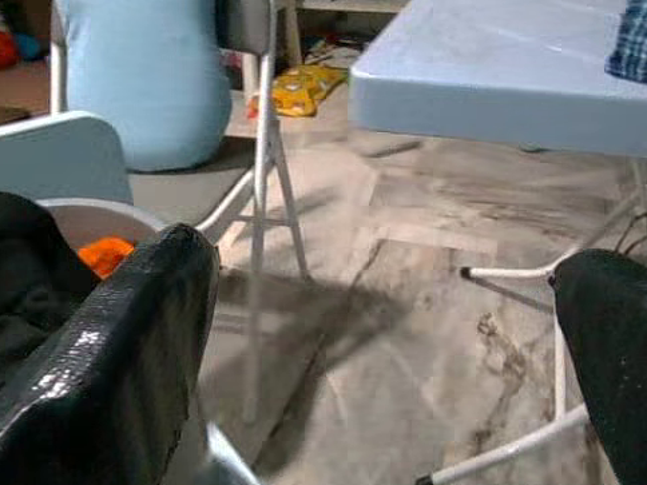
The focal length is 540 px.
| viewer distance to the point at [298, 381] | 1048 millimetres |
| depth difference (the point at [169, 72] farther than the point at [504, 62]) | 502 millimetres |
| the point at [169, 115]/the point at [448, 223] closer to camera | The point at [169, 115] |
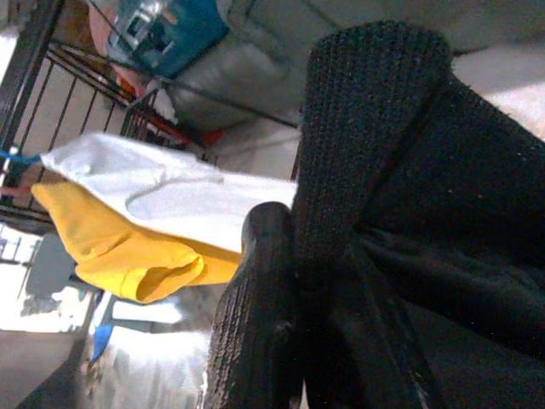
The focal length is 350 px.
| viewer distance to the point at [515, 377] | 85 millimetres |
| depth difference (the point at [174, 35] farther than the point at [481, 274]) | 890 millimetres |
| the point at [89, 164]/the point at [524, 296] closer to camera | The point at [524, 296] |
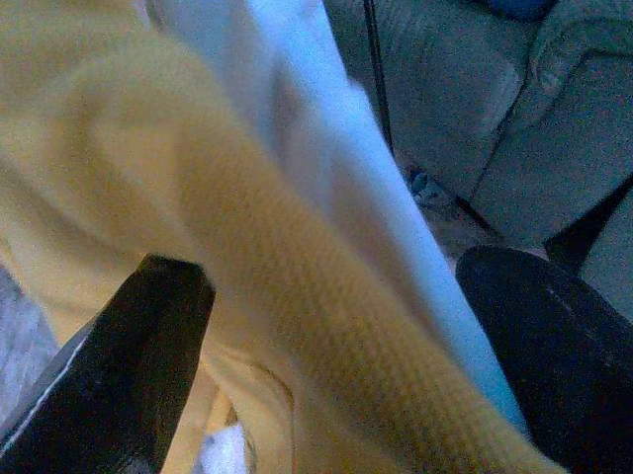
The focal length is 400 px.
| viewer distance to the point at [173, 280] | 70 millimetres |
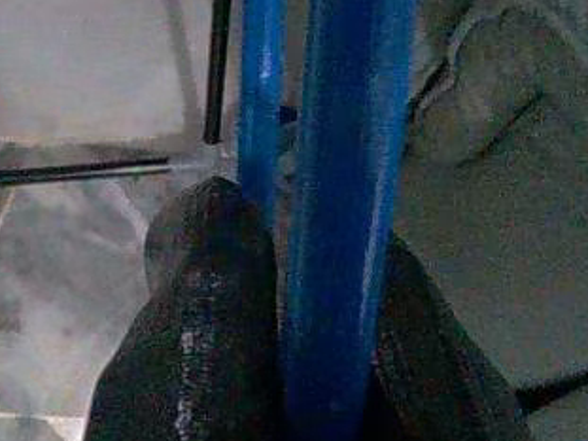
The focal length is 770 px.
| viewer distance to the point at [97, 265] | 776 millimetres |
